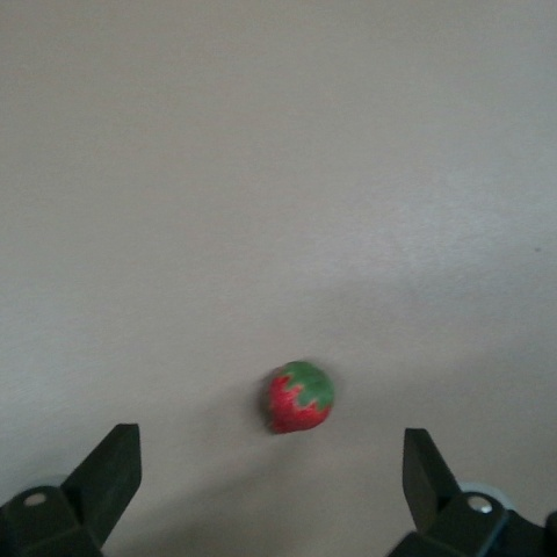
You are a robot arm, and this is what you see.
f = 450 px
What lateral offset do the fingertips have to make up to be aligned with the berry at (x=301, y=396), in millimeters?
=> 10 millimeters to the right, approximately.
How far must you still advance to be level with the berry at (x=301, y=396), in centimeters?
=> I'd say 3.9 centimeters.
